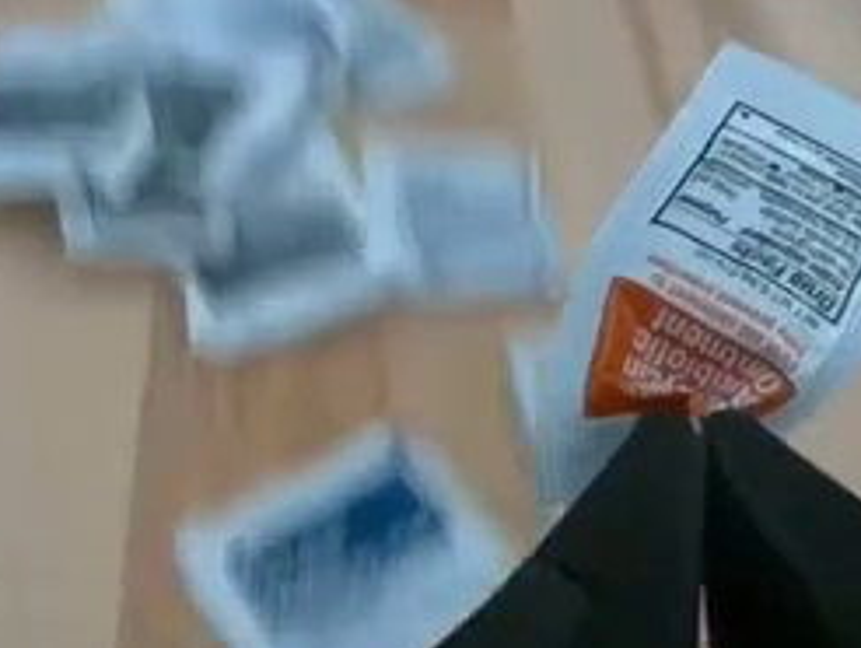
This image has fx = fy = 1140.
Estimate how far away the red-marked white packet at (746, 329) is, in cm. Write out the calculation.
Physical span ≈ 2.8 cm
Edges: (597, 240), (837, 384)
Span in pixels = √((837 - 597)² + (384 - 240)²) = 280 px
Distance from the camera = focal length × physical span / span in pixels = 1140 × 2.8 / 280 = 11.4 cm
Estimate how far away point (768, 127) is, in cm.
12.7
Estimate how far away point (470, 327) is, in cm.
24.1
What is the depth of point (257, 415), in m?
0.212
